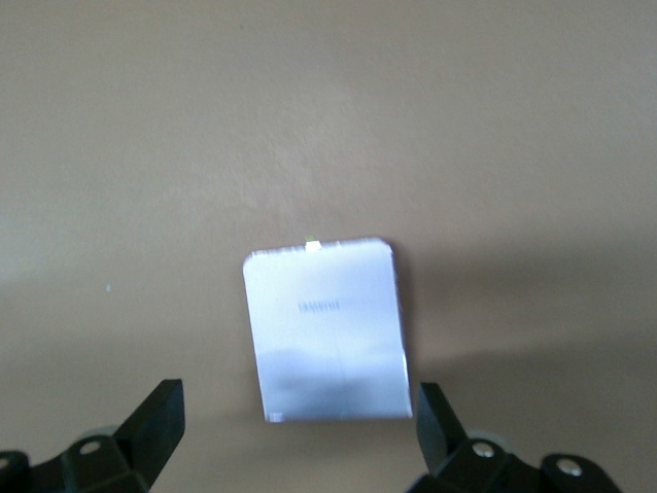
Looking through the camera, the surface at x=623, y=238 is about 18.1 centimeters away.
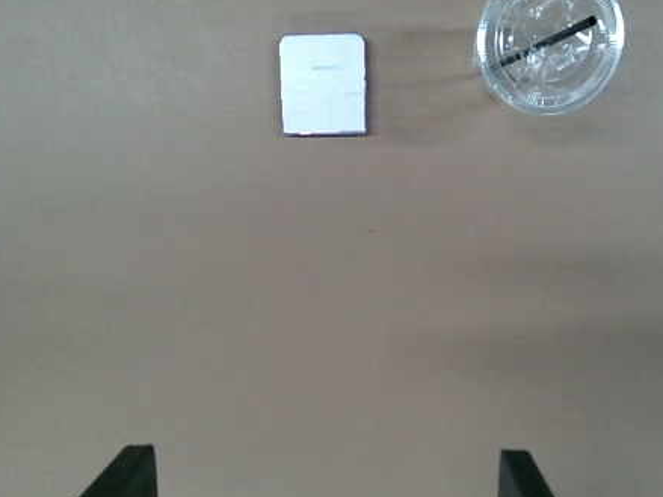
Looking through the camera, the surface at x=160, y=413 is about 61.3 centimeters away.
